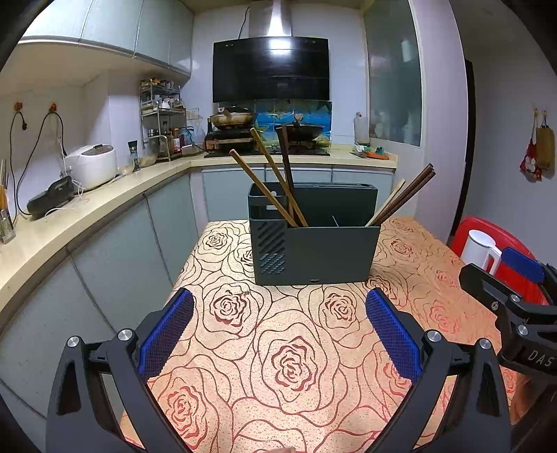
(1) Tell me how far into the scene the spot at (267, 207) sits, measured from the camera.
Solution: about 30.8 centimeters
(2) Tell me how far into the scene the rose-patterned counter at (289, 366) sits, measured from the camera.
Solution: about 22.7 centimeters
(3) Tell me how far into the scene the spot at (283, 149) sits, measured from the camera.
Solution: about 25.6 centimeters
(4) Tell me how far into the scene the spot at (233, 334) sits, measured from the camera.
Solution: about 27.3 centimeters
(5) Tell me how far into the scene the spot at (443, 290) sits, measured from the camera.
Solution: about 31.6 centimeters
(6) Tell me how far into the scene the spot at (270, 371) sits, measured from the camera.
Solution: about 22.1 centimeters
